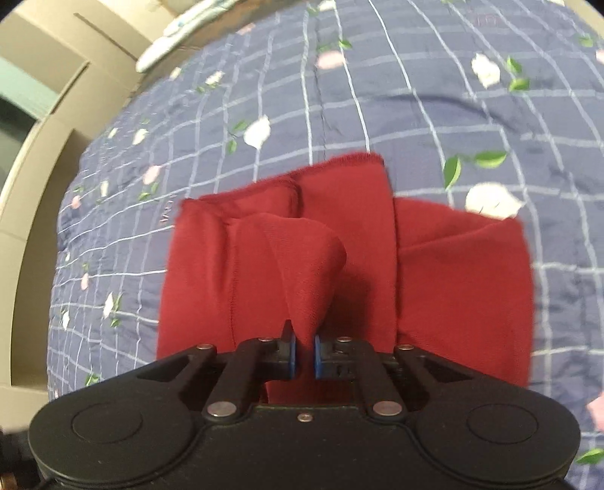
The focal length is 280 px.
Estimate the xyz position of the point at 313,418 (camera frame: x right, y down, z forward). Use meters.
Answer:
(0.002, 0.034, 0.054)

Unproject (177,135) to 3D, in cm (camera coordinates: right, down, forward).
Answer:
(-23.8, -23.1, 44.8)

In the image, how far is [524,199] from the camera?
0.577 ft

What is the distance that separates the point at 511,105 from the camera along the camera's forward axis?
0.20 meters

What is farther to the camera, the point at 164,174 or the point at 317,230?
the point at 164,174

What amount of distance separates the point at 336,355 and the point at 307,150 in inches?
9.99

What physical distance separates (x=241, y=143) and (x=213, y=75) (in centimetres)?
26.2

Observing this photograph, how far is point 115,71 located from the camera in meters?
1.21

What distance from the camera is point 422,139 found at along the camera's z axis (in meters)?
0.23

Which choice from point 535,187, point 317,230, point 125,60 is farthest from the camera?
point 125,60

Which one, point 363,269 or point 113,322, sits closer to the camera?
point 363,269

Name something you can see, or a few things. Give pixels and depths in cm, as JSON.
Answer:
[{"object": "quilt", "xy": [377, 94], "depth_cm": 27.3}, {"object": "red garment", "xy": [453, 264], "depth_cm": 16.9}]

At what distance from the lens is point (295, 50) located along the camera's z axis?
36.3 cm

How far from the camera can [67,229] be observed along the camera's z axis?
2.220 feet

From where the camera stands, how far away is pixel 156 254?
374 millimetres

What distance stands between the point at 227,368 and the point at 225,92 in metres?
0.48

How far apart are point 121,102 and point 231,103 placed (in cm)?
158.2

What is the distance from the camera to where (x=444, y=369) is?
2.93 inches
